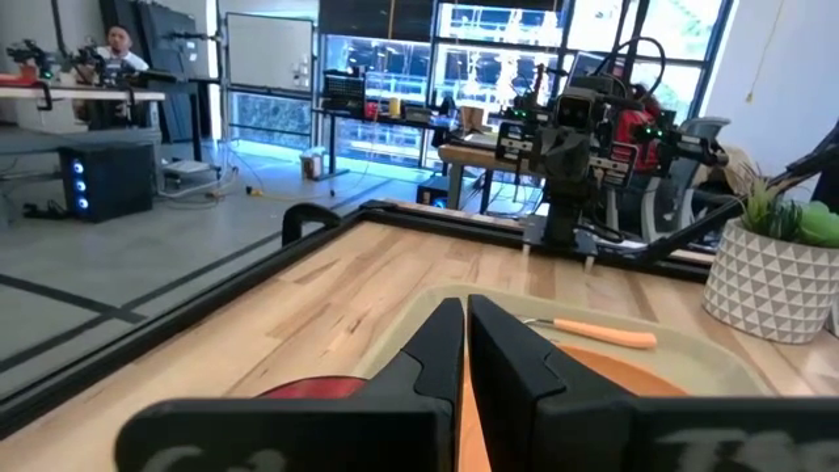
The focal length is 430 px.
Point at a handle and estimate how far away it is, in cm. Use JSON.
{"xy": [633, 340], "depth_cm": 47.2}
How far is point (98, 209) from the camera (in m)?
2.976
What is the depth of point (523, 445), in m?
0.065
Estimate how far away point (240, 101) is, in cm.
514.8
